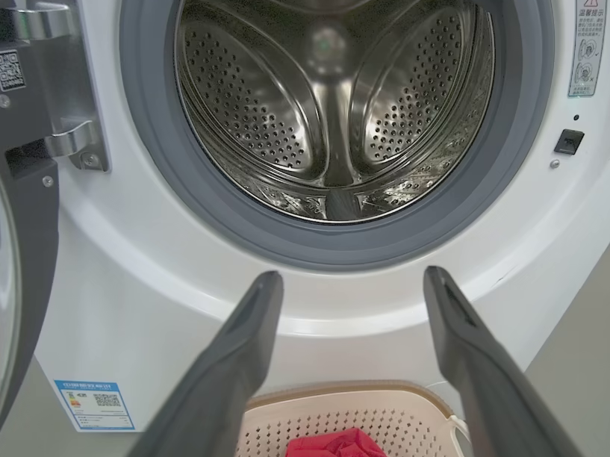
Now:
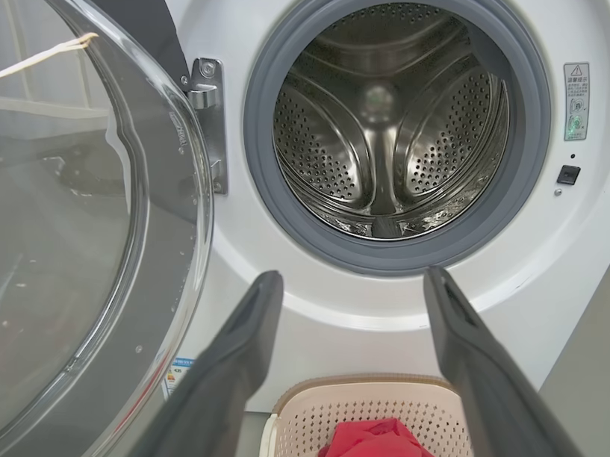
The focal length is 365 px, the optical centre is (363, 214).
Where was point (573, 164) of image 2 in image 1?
[576, 128]
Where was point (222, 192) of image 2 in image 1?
[102, 167]
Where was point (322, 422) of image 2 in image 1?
[270, 441]
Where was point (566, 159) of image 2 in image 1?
[568, 121]
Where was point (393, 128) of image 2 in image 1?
[347, 81]
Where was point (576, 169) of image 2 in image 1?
[579, 135]
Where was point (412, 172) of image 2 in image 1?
[371, 136]
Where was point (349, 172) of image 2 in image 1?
[297, 136]
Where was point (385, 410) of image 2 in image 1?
[345, 420]
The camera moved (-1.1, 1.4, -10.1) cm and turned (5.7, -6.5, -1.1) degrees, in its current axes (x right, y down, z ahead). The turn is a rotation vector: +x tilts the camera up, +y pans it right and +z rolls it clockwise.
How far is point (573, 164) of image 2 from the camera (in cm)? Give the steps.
In image 1: (576, 128)
Lens distortion: small
Without the rotation = (576, 128) rotated by (-5.7, 6.5, 1.1) degrees = (632, 165)
Shift in x = 632 - 573 = 59 px
Pixels from centre = 632 - 363 = 269 px
Depth = (focal length * move right - pixels from centre * move ahead) / shift = (365 * (-1.1) - 269 * (-10.1)) / 59 = (-401.5 - (-2716.9)) / 59 = 2315.4 / 59 = 39.2 cm
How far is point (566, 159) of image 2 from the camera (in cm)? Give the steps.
In image 1: (568, 121)
Lens distortion: small
Without the rotation = (568, 121) rotated by (-5.7, 6.5, 1.1) degrees = (623, 158)
Shift in x = 623 - 566 = 57 px
Pixels from centre = 623 - 363 = 260 px
Depth = (focal length * move right - pixels from centre * move ahead) / shift = (365 * (-1.1) - 260 * (-10.1)) / 57 = (-401.5 - (-2626)) / 57 = 2224.5 / 57 = 39.0 cm
